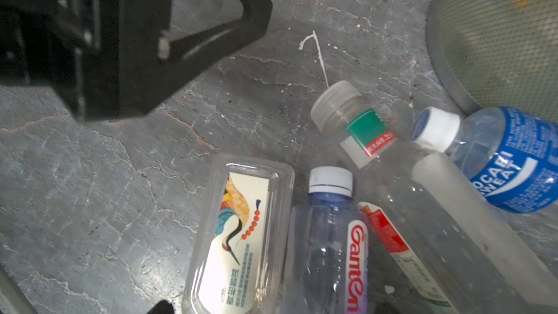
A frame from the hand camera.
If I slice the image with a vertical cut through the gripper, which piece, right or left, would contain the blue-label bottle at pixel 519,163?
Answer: right
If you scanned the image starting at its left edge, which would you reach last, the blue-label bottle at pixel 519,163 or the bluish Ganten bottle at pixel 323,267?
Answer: the blue-label bottle
